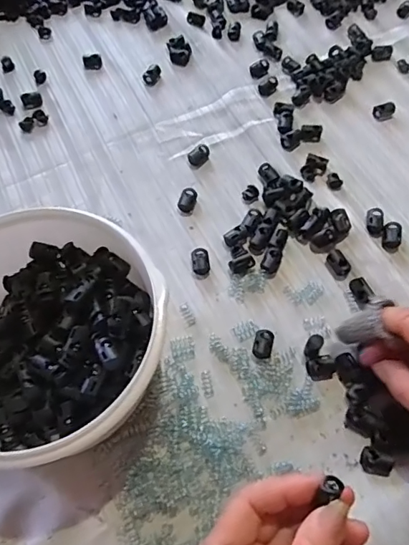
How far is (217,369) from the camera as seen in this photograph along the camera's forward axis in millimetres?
352

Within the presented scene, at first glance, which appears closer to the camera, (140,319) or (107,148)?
(140,319)

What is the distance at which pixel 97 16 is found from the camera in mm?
537

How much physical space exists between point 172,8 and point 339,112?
230 millimetres

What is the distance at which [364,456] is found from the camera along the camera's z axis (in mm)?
323

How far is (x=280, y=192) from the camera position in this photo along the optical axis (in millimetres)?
414

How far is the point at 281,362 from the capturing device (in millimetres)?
354

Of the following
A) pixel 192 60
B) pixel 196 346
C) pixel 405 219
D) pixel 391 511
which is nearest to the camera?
pixel 391 511

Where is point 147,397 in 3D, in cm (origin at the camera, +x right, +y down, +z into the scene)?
(-4.0, 8.8, 34.0)

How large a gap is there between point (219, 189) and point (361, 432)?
0.228 m

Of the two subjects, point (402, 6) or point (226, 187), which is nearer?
point (226, 187)

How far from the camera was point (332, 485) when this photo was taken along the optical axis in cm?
25.8

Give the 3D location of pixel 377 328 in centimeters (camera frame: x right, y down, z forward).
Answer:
(11.2, 3.6, 31.2)

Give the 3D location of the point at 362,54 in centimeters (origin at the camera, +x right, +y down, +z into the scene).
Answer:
(16.6, -23.0, 50.0)

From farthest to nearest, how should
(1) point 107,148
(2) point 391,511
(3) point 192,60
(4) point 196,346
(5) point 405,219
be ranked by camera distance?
(3) point 192,60 → (1) point 107,148 → (5) point 405,219 → (4) point 196,346 → (2) point 391,511

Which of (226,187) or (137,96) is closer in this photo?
(226,187)

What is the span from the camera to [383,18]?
1.776 ft

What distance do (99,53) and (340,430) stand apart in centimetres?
43.7

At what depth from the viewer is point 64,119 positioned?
0.465 meters

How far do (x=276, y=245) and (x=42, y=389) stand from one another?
208 millimetres

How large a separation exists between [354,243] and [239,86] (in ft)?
0.676

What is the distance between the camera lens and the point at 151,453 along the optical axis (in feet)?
1.059

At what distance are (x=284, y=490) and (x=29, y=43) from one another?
0.505 meters
